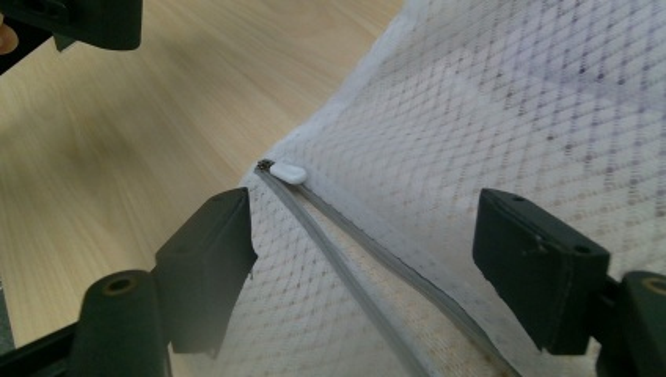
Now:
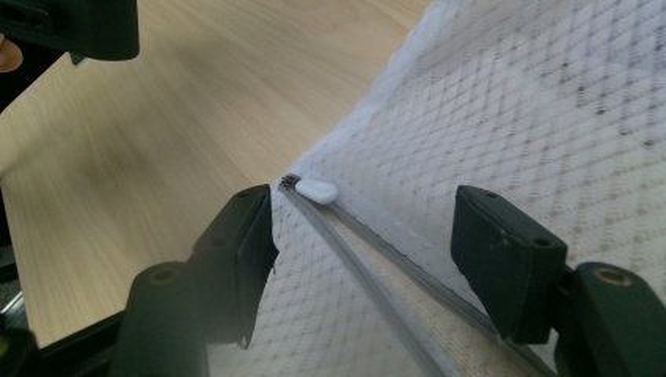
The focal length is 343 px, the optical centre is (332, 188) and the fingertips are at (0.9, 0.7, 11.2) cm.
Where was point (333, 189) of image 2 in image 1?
[303, 172]
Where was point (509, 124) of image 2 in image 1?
[452, 122]
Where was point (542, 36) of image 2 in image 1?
[483, 51]
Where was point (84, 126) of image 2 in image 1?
[67, 110]
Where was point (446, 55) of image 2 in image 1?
[406, 62]
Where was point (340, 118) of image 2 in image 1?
[312, 112]
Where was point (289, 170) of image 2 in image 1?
[265, 156]
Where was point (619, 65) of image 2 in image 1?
[537, 78]
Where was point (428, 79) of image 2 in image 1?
[389, 82]
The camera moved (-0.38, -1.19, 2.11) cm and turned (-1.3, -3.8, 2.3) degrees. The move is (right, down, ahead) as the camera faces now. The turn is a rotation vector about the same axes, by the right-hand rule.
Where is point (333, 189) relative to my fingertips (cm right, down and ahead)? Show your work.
Same point in image 1: (303, 172)
Lens distortion: small
Without the rotation = (303, 172) rotated by (1.3, 3.8, -2.3) degrees = (325, 165)
Shift in y = 165 − 189 = -24 px
Pixels from centre = 165 − 188 = -23 px
Depth = (focal length × move down − pixels from centre × move ahead) / shift = (343 × (-1.19) − (-23) × 2.11) / (-24) = (-408.17 − (-48.53)) / (-24) = -359.64 / (-24) = 15.0 cm
Right of the camera = (x − centre x) × depth / focal length = (333 − 332) × 15.0 / 343 = 0.0 cm
Down from the camera = (y − centre y) × depth / focal length = (189 − 188) × 15.0 / 343 = 0.0 cm
From the fingertips = (right, down, depth) − fingertips = (0.0, 0.0, 15.0) − (0.9, 0.7, 11.2) = (-0.9, -0.7, 3.8) cm
Would the fingertips close on that exact spot? no
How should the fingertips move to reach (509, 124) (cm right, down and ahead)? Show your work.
Same point in image 1: (452, 122)
Lens distortion: small
Without the rotation = (452, 122) rotated by (1.3, 3.8, -2.3) degrees = (476, 107)
Shift in x = 476 − 509 = -33 px
Pixels from centre = 476 − 332 = 144 px
Depth = (focal length × move right − pixels from centre × move ahead) / shift = (343 × (-0.38) − 144 × 2.11) / (-33) = (-130.34 − 303.84) / (-33) = -434.18 / (-33) = 13.2 cm
Right of the camera = (x − centre x) × depth / focal length = (509 − 332) × 13.2 / 343 = 6.8 cm
Down from the camera = (y − centre y) × depth / focal length = (124 − 188) × 13.2 / 343 = -2.5 cm
From the fingertips = (right, down, depth) − fingertips = (6.8, -2.5, 13.2) − (0.9, 0.7, 11.2) = (5.9, -3.2, 2.0) cm
Would the fingertips close on that exact spot? no
